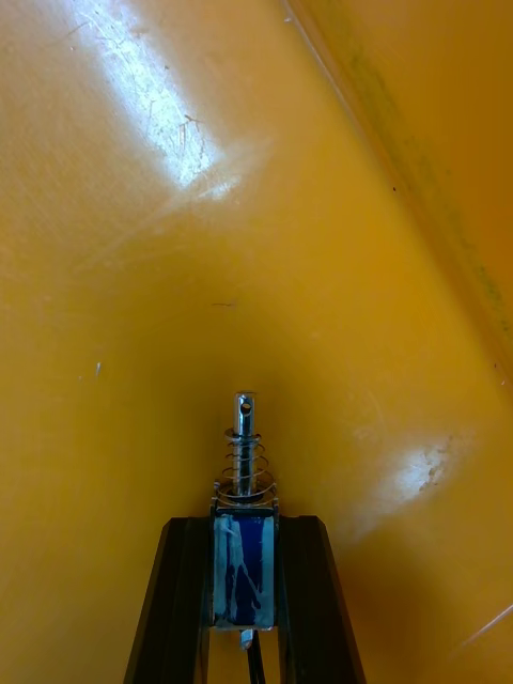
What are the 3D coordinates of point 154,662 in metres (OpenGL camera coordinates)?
(-0.014, -0.052, -0.065)

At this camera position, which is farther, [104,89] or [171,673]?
[104,89]

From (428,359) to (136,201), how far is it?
8.2cm

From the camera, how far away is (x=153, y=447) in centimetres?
10.1

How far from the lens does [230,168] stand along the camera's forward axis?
9.4cm

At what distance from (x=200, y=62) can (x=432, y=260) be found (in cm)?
7.1

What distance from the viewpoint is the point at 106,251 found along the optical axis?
3.64 inches

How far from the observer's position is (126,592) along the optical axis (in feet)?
0.345

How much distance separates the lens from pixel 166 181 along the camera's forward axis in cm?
9.2

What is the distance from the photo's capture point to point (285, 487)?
0.108 m

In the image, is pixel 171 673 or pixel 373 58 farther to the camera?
pixel 373 58

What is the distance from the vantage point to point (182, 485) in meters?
0.103

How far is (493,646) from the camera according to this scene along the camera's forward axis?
123mm

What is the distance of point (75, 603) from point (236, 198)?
10.6cm

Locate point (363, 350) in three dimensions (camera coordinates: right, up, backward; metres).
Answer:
(0.029, -0.005, -0.106)

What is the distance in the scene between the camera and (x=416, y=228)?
102 millimetres

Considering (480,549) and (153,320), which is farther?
(480,549)

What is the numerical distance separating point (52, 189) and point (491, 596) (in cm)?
16.1

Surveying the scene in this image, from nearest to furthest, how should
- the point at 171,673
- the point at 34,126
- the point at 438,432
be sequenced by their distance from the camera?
the point at 171,673, the point at 34,126, the point at 438,432

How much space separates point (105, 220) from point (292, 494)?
81 mm

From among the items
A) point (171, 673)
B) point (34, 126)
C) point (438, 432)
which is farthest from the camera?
point (438, 432)

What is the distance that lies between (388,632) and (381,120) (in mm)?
137

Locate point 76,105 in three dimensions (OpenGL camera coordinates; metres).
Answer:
(-0.036, 0.047, -0.087)
